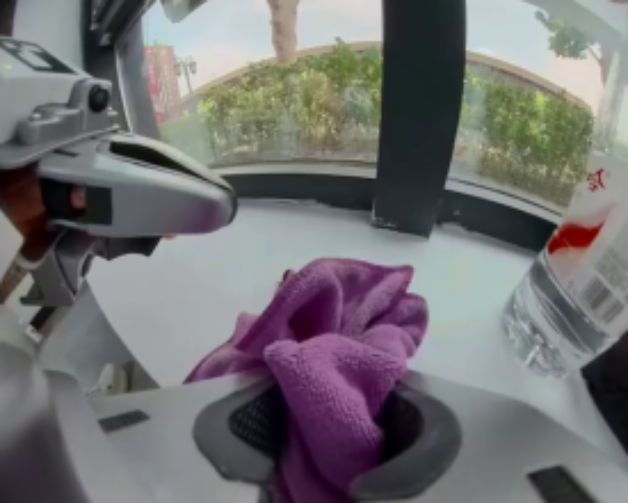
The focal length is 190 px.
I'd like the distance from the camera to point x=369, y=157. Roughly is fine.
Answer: 30 cm
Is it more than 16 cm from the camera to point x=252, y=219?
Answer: yes
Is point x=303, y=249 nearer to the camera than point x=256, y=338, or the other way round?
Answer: point x=256, y=338
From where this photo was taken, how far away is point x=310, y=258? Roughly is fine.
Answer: 20 cm
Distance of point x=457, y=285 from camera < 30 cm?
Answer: yes
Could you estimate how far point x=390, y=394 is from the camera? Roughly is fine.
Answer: 5 cm
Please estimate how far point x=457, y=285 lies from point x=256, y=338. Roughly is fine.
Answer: 17 cm
